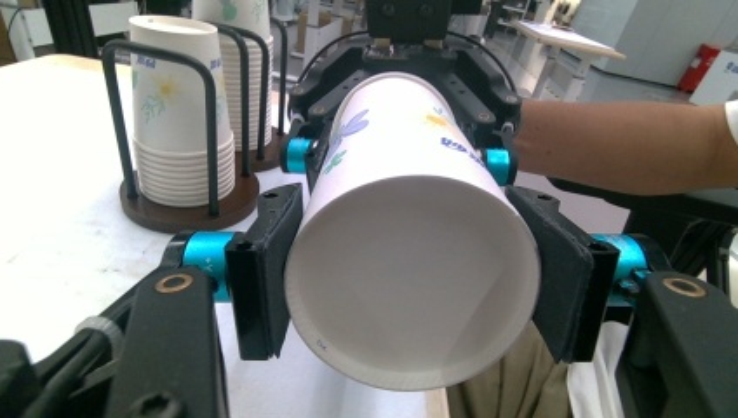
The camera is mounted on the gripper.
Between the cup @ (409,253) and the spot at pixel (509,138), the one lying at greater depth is the spot at pixel (509,138).
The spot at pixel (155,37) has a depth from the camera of 229 millimeters.
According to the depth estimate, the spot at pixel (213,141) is 253 millimeters from the camera.
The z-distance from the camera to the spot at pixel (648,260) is 79 millimeters.
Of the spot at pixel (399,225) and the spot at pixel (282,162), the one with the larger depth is the spot at pixel (282,162).
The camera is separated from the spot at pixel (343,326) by 82 millimeters.
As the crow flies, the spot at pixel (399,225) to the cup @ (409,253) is 6 millimeters.
